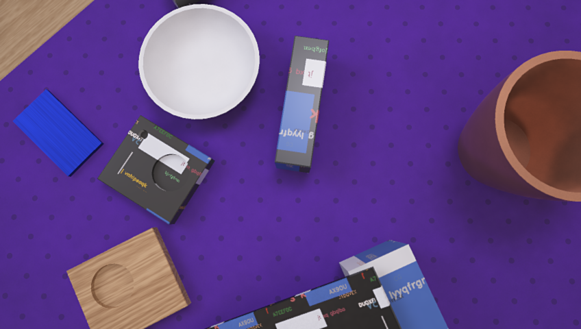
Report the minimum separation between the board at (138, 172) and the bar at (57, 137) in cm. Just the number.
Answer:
1.7
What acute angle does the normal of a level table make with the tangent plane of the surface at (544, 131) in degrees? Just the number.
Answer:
14
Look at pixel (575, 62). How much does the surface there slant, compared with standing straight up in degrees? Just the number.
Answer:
4
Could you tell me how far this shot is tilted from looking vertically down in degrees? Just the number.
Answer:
8
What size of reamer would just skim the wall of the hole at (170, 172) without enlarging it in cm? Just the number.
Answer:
2.7
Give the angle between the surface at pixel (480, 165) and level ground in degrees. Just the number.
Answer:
80
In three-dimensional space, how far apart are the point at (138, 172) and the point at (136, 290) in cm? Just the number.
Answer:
8.1
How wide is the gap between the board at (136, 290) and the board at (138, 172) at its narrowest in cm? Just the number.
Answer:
0.8
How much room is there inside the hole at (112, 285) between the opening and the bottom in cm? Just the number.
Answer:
0.4
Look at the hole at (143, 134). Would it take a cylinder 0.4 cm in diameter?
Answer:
Yes
